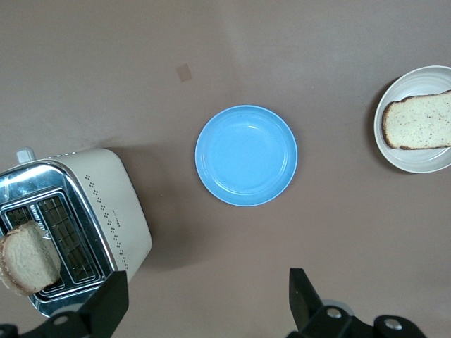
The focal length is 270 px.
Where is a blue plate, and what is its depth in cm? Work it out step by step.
Location: (246, 149)
Opposite edges: (195, 155), (297, 155)
Span in the image = 297 − 195 = 102 px
Physical span ≈ 19.8 cm
Depth = focal length × physical span / span in the image = 270 × 19.8 / 102 = 52.4 cm
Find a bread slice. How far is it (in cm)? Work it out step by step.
Location: (417, 121)
Opposite edges: (416, 96), (416, 148)
Span in the image = 148 − 96 = 52 px
Physical span ≈ 9.9 cm
Depth = focal length × physical span / span in the image = 270 × 9.9 / 52 = 51.4 cm
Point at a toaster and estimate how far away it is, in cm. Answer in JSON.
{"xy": [79, 195], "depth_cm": 39.1}
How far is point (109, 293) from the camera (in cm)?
12.6
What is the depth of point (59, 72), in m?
0.53
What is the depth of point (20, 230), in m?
0.39
